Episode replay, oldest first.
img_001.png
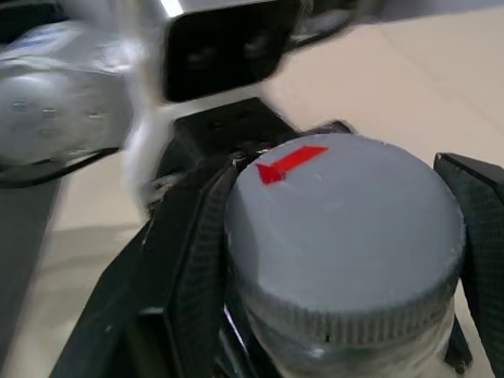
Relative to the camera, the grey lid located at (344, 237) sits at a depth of 0.076 m.
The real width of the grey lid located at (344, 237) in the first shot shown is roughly 0.043 m.
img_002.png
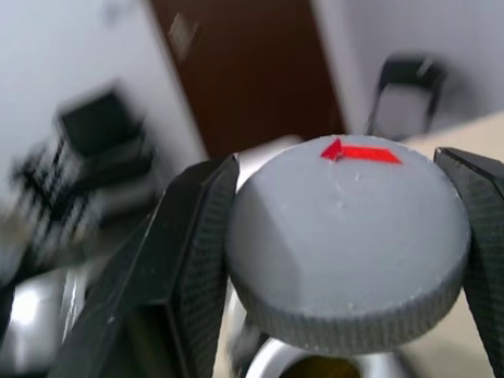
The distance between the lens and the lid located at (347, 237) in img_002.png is 0.080 m.
